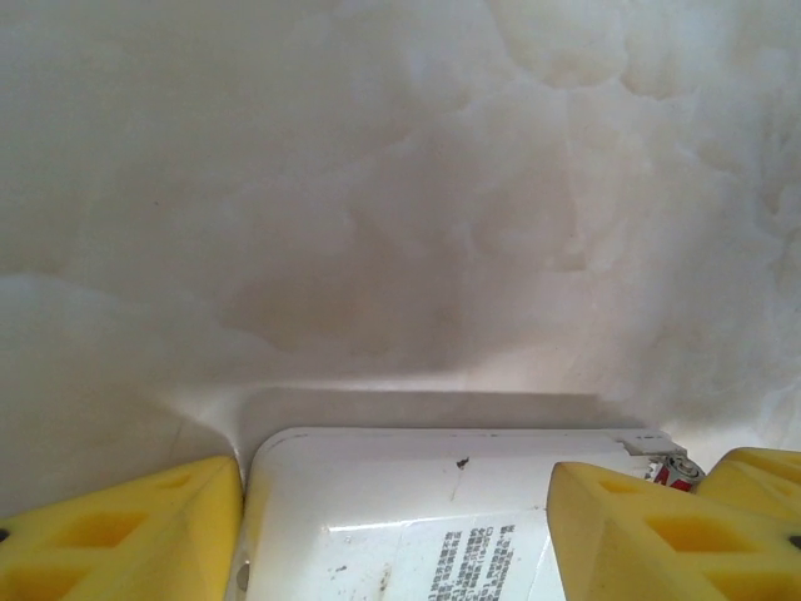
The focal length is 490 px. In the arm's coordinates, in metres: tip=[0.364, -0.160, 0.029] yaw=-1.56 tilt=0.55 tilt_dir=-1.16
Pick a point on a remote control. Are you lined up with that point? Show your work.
Remote control: pixel (413, 526)
Going straight down, the gripper lands at: (396, 484)
Gap right in the image ≈ 0.002 m
Gap up in the image ≈ -0.007 m
Image right, in the arm's axes = (cos(yaw), sin(yaw)) = (cos(-1.56), sin(-1.56)) = (0.011, -1.000)
Image up, in the arm's axes = (-sin(yaw), cos(yaw)) = (1.000, 0.011)
Move = gap right × image right + gap up × image up = 0.002 × (0.011, -1.000) + (-0.007) × (1.000, 0.011) = (-0.007, -0.002) m
New position = tip + move = (0.364, -0.160) + (-0.007, -0.002) = (0.357, -0.162) m
Distance to move = √((-0.007)² + (-0.002)²) = 0.007 m
Lined up (within 0.02 m)? 0.007 < 0.02, so yes
